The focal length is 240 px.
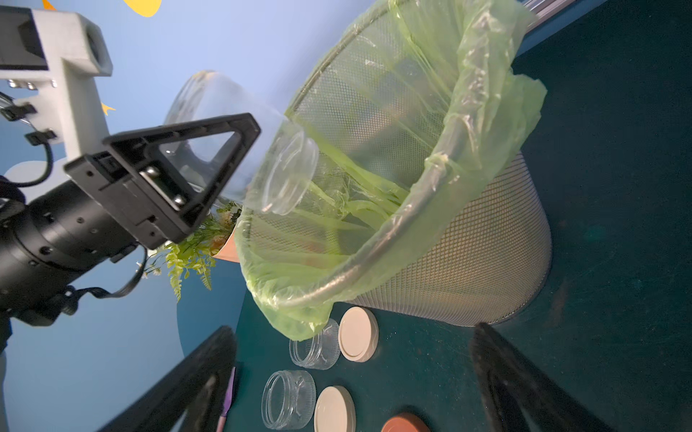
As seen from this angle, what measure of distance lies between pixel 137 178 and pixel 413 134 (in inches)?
11.84

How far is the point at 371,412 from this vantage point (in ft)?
1.20

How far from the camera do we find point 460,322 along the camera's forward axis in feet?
0.92

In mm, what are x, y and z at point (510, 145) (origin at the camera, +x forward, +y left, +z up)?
(119, -80, 26)

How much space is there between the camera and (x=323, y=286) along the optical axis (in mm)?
126

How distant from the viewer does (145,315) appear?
26.77 inches

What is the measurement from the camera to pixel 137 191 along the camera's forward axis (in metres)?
0.14

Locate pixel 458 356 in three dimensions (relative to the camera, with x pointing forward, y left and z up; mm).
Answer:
(314, -145, -187)

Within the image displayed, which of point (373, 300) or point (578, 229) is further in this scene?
point (578, 229)

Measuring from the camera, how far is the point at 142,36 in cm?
46.6

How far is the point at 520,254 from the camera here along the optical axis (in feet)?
0.71

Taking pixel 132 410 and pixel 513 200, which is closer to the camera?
pixel 132 410

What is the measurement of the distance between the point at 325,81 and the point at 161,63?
43.9 centimetres

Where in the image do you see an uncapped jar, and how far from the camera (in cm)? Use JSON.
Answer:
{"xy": [224, 108], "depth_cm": 17.2}

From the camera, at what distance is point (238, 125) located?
0.16m

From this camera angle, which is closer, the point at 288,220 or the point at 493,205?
the point at 493,205

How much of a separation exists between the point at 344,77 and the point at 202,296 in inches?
31.10

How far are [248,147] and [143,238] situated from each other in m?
0.09
